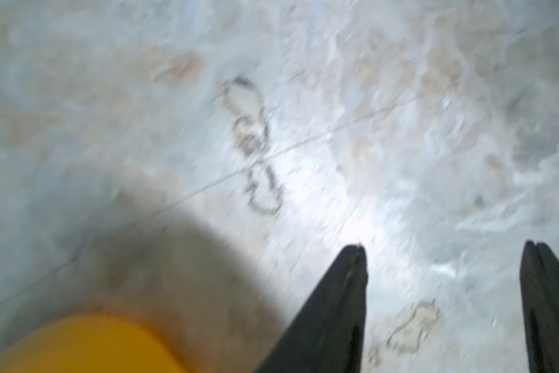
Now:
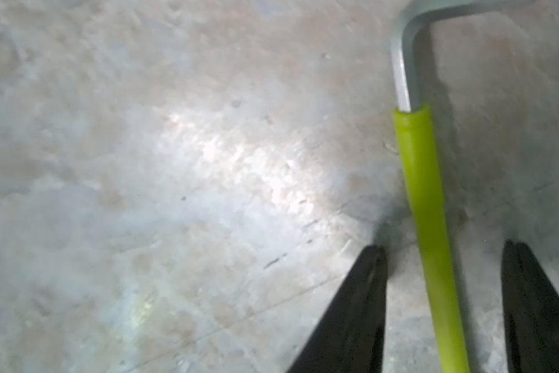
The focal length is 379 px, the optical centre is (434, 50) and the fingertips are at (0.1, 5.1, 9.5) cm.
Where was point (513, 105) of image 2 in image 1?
out of view
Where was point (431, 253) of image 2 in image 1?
out of view
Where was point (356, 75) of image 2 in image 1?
out of view
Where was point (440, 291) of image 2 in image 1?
out of view
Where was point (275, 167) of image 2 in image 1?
out of view
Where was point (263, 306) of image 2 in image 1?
[506, 64]
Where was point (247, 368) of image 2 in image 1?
[485, 111]
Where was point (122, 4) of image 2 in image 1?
out of view
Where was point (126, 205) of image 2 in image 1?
out of view
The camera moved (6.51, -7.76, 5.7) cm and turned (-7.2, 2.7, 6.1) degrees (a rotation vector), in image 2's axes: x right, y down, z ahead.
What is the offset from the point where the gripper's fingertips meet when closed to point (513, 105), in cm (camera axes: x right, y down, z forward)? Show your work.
In image 1: out of view, so can't triangulate
Depth: about 8.7 cm
Right of the camera = (x - centre x) * depth / focal length = (513 - 434) * 8.7 / 379 = 1.8 cm
Down from the camera = (y - centre y) * depth / focal length = (105 - 50) * 8.7 / 379 = 1.3 cm
Offset = (right, down, depth) - fingertips = (1.8, 1.3, 8.7) - (0.1, 5.1, 9.5) = (1.7, -3.8, -0.8) cm
Would closing now pinch that exact spot? no
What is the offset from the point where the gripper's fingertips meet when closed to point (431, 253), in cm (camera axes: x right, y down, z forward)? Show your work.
In image 1: out of view, so can't triangulate
Depth: about 9.1 cm
Right of the camera: about -0.1 cm
Down from the camera: about 4.5 cm
Offset = (right, down, depth) - fingertips = (-0.1, 4.5, 9.1) - (0.1, 5.1, 9.5) = (-0.2, -0.6, -0.4) cm
Would closing now pinch that exact spot? yes
